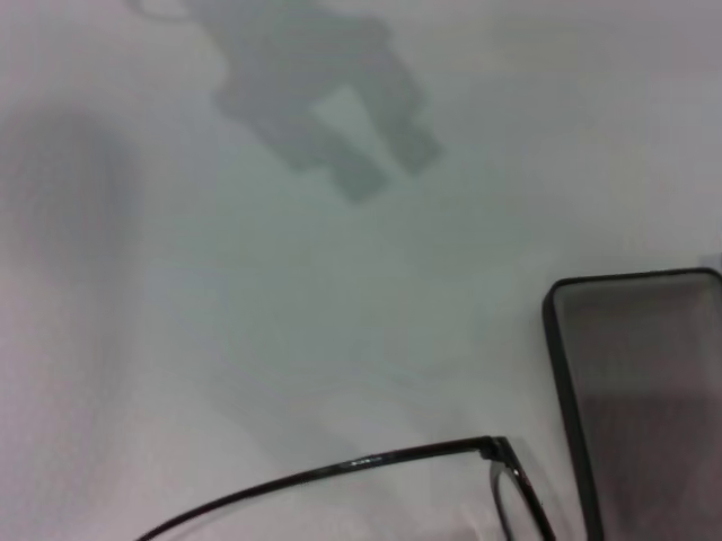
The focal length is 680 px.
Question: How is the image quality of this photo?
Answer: The photo is dim, grainy and a little soft, with muted colours.

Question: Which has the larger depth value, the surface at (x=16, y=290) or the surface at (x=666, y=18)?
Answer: The surface at (x=666, y=18)

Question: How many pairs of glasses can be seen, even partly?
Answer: One pair

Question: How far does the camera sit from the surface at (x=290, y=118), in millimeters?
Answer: Roughly 302 mm

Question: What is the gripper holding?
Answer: Nothing that can be seen

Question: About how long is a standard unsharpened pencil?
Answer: A standard unsharpened pencil is about 19 centimetres long.

